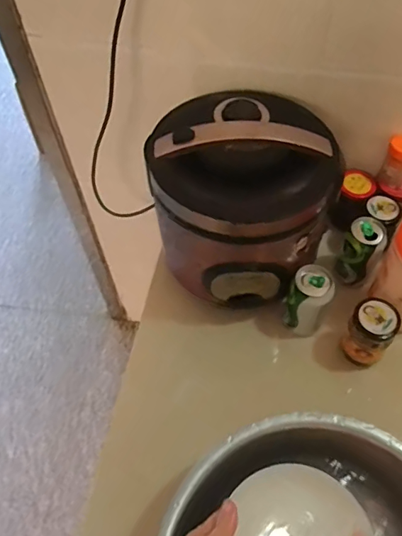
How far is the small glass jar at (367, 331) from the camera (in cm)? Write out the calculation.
Edges: (387, 301), (351, 362)
True span ≈ 10.1 cm
Apparent span = √((387 - 351)² + (362 - 301)²) = 71 px
Focal length ≈ 470 px
Distance = focal length · true span / apparent span = 470 · 10.1 / 71 = 66.9 cm
